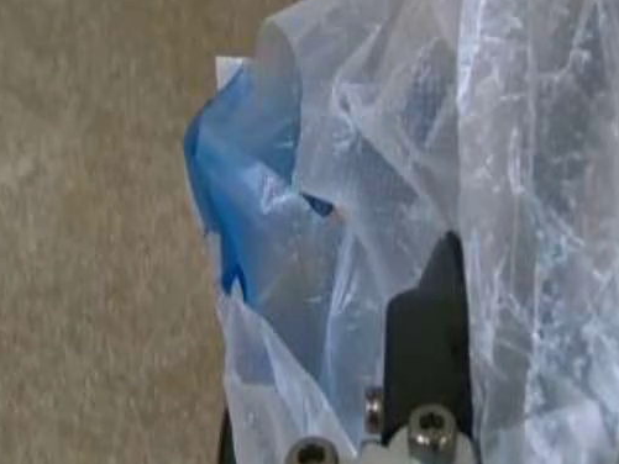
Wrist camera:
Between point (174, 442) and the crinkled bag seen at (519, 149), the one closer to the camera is the crinkled bag seen at (519, 149).
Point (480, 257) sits 101 millimeters from the camera.
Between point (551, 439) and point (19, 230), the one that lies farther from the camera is point (19, 230).
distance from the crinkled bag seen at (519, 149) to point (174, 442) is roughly 373 millimeters
